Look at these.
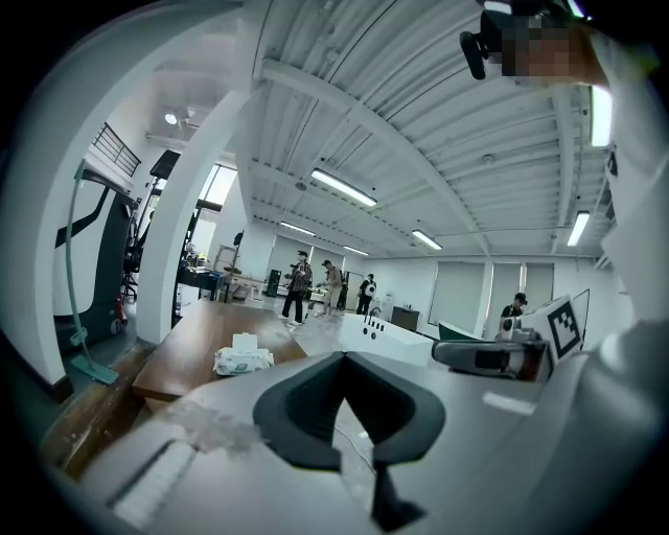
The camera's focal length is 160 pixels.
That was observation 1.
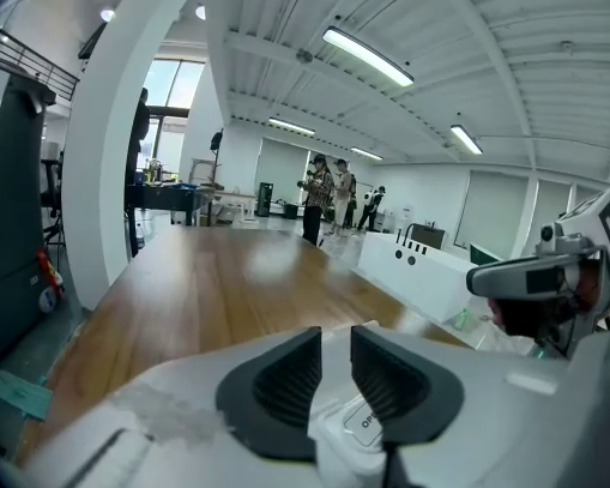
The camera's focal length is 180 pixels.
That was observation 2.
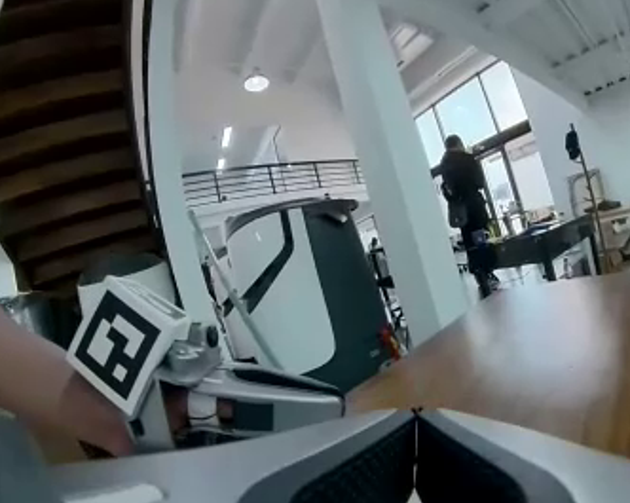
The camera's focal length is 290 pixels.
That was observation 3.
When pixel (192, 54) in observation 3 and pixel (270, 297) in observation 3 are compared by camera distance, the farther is pixel (192, 54) in observation 3.
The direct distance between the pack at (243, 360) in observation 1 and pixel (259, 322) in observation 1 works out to 0.52 metres.
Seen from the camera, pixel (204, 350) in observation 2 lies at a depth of 0.21 metres.
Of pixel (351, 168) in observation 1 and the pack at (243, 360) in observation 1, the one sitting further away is pixel (351, 168) in observation 1.
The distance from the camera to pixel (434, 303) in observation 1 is 4.44 metres.
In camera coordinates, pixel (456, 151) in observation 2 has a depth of 3.02 metres.
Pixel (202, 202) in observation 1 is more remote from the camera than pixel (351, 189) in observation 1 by 2.48 metres.
